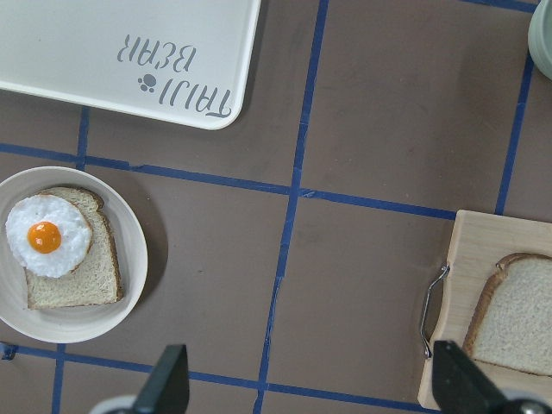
Depth of the fried egg @ [48, 233] from the viewer?
43 centimeters
Estimate the fried egg @ [48, 233]'s real width, not how big it looks in the image.
9 centimeters
how far between the fried egg @ [48, 233] and the bread @ [509, 335]
52 centimeters
how far away is the bread @ [509, 335] from the camera in this shot
45 centimeters
